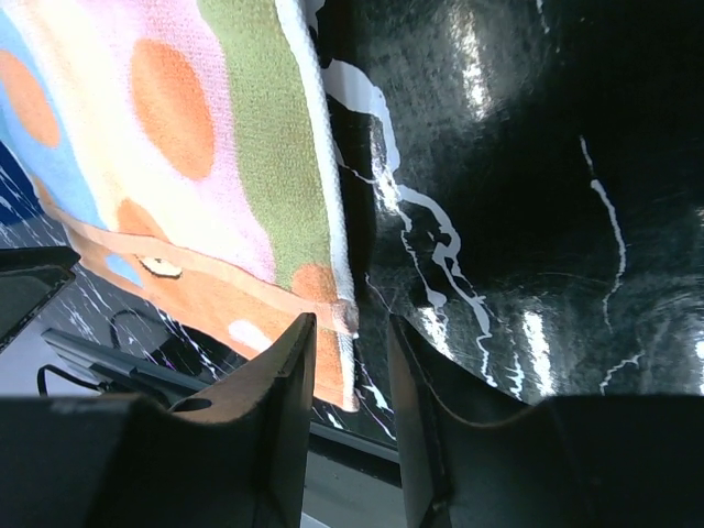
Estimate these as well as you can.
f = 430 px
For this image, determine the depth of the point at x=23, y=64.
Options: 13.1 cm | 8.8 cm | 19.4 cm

19.4 cm

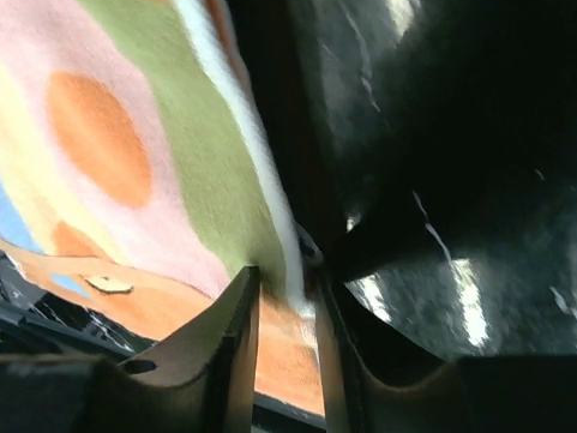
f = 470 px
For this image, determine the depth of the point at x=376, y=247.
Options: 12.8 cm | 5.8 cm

12.8 cm

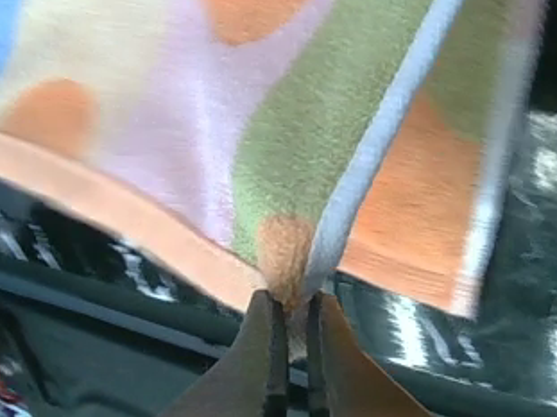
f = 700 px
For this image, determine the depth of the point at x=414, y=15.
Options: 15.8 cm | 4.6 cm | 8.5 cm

15.8 cm

